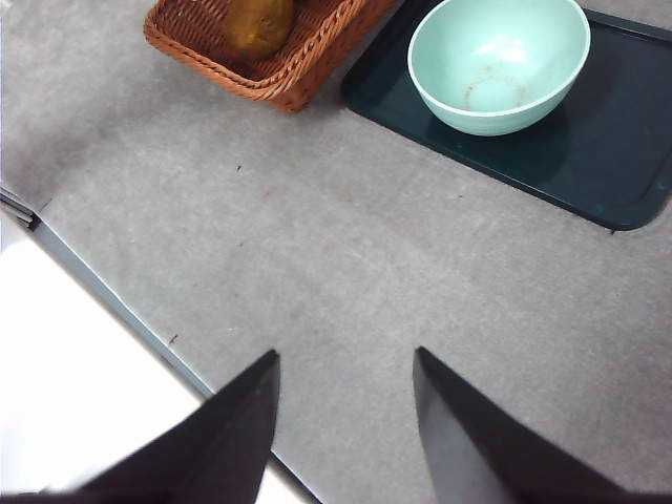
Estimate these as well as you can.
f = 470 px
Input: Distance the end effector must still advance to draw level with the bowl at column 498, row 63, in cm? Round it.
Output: roughly 31 centimeters
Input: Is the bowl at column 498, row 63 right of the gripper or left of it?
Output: right
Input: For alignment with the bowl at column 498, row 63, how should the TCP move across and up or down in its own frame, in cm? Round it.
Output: right: 12 centimeters; up: 7 centimeters
